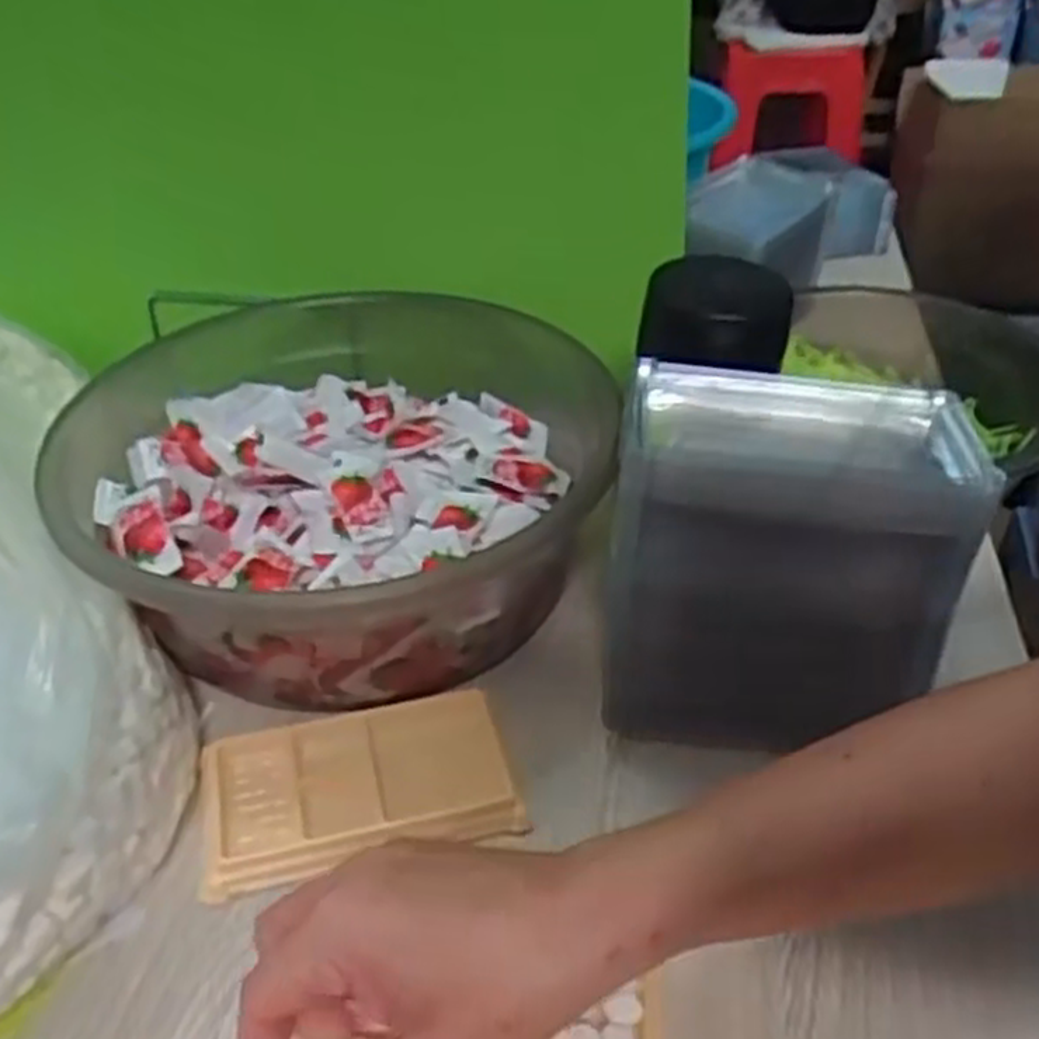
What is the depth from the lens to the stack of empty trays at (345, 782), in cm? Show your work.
Edges: (203, 827), (506, 757)
Physical size parallel to the image plane ~ 13.7 cm
Size in the image = sqrt((506 - 203)**2 + (827 - 757)**2) = 311 px
Focal length ~ 1030 px
Distance = focal length * physical size / size in the image = 1030 * 13.7 / 311 = 45.4 cm
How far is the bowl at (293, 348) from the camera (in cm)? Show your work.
Edges: (34, 481), (612, 481)
Physical size parallel to the image plane ~ 31.3 cm
Size in the image = 612 - 34 = 578 px
Distance = focal length * physical size / size in the image = 1030 * 31.3 / 578 = 55.8 cm
